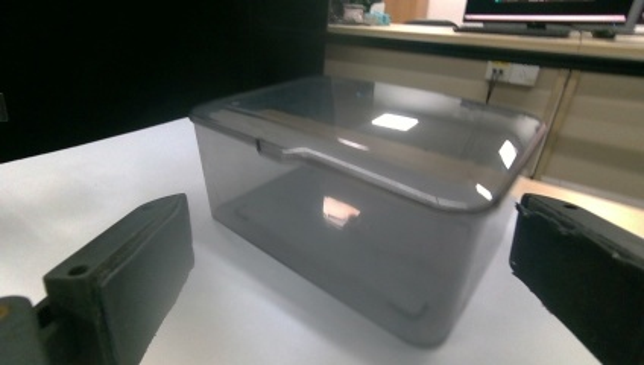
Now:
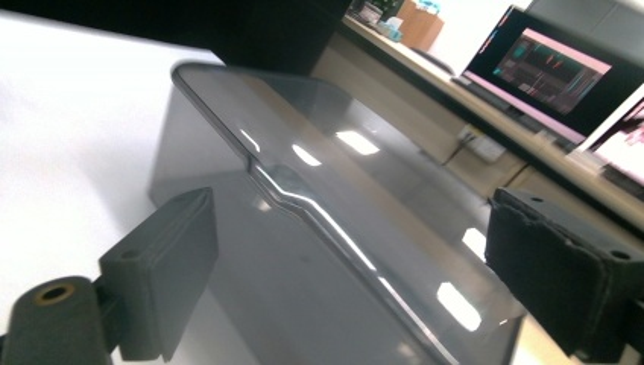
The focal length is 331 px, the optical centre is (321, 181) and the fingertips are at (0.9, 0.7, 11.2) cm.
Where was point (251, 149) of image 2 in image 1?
[257, 136]
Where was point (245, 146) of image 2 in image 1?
[252, 136]
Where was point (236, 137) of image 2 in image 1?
[243, 133]
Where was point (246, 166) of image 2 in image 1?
[257, 148]
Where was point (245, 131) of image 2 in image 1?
[251, 127]
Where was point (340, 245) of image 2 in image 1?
[345, 170]
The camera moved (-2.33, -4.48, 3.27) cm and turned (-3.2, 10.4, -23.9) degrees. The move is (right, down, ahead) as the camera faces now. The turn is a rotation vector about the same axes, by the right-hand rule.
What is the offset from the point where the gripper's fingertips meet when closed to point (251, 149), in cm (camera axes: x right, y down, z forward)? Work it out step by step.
In image 1: (257, 136)
Lens distortion: small
Without the rotation = (257, 136) rotated by (3.2, -10.4, 23.9) degrees = (222, 79)
Shift in y = 79 − 149 = -70 px
Pixels from centre = 79 − 181 = -102 px
Depth = (focal length × move down − pixels from centre × move ahead) ÷ shift = (331 × (-4.48) − (-102) × 3.27) ÷ (-70) = (-1482.88 − (-333.54)) ÷ (-70) = -1149.34 ÷ (-70) = 16.4 cm
Right of the camera = (x − centre x) × depth ÷ focal length = (251 − 321) × 16.4 ÷ 331 = -3.5 cm
Down from the camera = (y − centre y) × depth ÷ focal length = (149 − 181) × 16.4 ÷ 331 = -1.6 cm
Offset = (right, down, depth) − fingertips = (-3.5, -1.6, 16.4) − (0.9, 0.7, 11.2) = (-4.4, -2.3, 5.2) cm
Would the fingertips close on that exact spot? no
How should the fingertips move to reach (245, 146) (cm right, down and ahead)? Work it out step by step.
In image 1: (252, 136)
Lens distortion: small
Without the rotation = (252, 136) rotated by (3.2, -10.4, 23.9) degrees = (217, 76)
Shift in y = 76 − 146 = -70 px
Pixels from centre = 76 − 181 = -105 px
Depth = (focal length × move down − pixels from centre × move ahead) ÷ shift = (331 × (-4.48) − (-105) × 3.27) ÷ (-70) = (-1482.88 − (-343.35)) ÷ (-70) = -1139.53 ÷ (-70) = 16.3 cm
Right of the camera = (x − centre x) × depth ÷ focal length = (245 − 321) × 16.3 ÷ 331 = -3.7 cm
Down from the camera = (y − centre y) × depth ÷ focal length = (146 − 181) × 16.3 ÷ 331 = -1.7 cm
Offset = (right, down, depth) − fingertips = (-3.7, -1.7, 16.3) − (0.9, 0.7, 11.2) = (-4.6, -2.4, 5.1) cm
Would the fingertips close on that exact spot? no
